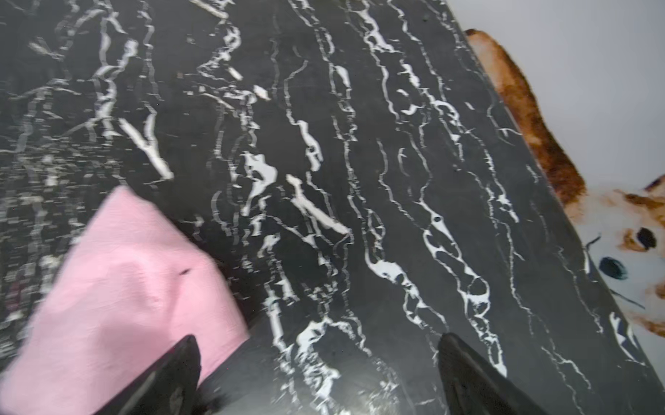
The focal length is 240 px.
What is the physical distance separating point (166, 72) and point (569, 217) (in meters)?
0.42

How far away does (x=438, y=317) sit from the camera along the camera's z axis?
20.9cm

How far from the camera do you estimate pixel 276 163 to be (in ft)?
0.76

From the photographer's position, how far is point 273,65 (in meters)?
0.26

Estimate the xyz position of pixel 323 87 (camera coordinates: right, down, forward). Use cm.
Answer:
(-1.0, -11.6, 25.4)

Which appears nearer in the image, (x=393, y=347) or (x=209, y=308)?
(x=209, y=308)

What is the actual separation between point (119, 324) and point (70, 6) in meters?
0.33

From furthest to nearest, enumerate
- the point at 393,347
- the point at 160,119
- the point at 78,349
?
1. the point at 160,119
2. the point at 393,347
3. the point at 78,349

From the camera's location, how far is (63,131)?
224 millimetres

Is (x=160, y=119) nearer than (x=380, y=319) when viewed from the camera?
No

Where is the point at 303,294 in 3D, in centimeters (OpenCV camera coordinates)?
(-2.5, 6.8, 20.5)

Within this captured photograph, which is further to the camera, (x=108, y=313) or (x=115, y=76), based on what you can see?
(x=115, y=76)

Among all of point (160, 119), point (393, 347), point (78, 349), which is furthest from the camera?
point (160, 119)

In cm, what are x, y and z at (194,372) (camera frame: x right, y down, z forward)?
(-5.0, 5.5, 8.5)

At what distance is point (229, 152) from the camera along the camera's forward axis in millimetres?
230

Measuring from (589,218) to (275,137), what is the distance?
310mm

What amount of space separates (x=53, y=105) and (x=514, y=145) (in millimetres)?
459

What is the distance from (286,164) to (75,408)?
0.20m

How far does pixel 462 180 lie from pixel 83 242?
313 mm

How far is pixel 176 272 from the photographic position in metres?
0.18

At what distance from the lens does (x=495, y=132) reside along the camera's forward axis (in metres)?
0.25

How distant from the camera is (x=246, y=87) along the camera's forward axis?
0.25 metres

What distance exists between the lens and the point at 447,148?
0.810ft
